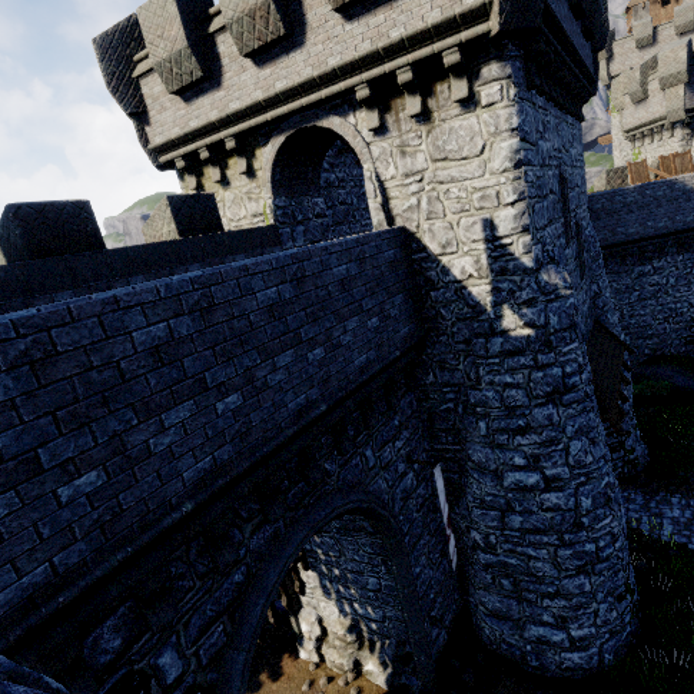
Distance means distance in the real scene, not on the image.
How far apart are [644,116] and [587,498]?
27.4 meters

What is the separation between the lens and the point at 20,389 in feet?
14.2

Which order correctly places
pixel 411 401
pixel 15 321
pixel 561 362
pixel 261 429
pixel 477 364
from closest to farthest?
pixel 15 321 < pixel 261 429 < pixel 561 362 < pixel 477 364 < pixel 411 401

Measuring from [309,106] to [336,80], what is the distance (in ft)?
3.00

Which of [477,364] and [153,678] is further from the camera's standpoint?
[477,364]

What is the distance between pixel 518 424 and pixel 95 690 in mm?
8297

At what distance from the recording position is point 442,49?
8432mm

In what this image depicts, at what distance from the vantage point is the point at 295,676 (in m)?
12.9

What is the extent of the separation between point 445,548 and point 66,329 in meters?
11.2

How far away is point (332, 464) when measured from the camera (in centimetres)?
858

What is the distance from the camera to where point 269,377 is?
672 cm

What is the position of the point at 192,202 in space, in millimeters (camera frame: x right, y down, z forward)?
(-3474, -3296, 10962)

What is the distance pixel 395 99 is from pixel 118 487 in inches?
346

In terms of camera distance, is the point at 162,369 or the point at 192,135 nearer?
the point at 162,369

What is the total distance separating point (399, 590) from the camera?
34.1 ft

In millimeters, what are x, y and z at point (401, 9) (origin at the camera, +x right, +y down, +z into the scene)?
(1057, -6275, 8550)

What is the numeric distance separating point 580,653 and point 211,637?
356 inches

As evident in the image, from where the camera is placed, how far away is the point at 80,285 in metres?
8.33

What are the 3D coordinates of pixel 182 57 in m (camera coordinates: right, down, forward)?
(-3.75, -6.70, 11.17)

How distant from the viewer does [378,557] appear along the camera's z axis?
10.8 m

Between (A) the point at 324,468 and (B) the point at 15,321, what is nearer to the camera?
(B) the point at 15,321

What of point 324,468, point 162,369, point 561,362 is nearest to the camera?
point 162,369

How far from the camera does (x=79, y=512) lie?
463cm
